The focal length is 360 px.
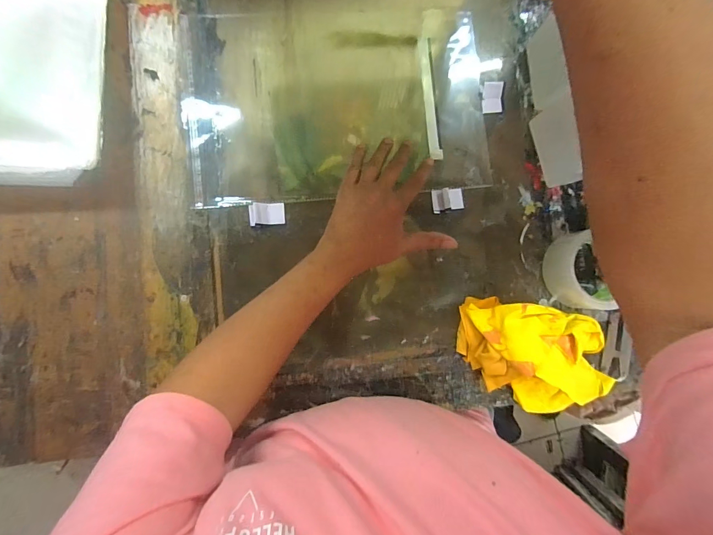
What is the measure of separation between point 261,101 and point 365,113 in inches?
5.27

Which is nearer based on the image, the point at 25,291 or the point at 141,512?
the point at 141,512

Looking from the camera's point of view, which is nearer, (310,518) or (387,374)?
(310,518)

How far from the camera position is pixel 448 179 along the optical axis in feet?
1.550

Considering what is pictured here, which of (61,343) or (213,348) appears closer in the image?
(213,348)

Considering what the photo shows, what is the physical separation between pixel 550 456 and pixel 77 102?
1.586 meters

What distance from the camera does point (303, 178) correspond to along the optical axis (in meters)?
0.455

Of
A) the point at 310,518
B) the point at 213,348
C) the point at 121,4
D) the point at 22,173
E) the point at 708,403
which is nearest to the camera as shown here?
the point at 708,403

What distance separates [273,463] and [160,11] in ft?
1.767

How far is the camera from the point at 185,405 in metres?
0.305

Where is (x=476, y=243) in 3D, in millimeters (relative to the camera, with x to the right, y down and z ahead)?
(157, -31, 471)

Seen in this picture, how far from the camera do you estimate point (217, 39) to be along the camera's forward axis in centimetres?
45.6

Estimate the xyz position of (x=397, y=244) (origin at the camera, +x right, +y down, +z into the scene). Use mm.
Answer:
(48, -27, 420)

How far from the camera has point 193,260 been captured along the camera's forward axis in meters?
0.436

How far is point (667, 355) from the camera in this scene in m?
0.204

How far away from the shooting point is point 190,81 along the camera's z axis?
1.475ft

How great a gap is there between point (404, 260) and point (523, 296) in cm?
19.0

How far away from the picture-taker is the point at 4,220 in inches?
16.57

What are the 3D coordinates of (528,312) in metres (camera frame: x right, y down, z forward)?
(0.208, 0.054, 0.433)

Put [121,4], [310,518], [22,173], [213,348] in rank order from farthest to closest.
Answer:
[121,4] > [22,173] > [213,348] > [310,518]

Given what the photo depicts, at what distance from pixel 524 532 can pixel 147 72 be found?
0.588 m

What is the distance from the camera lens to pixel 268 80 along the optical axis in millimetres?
462

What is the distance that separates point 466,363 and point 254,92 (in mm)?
439
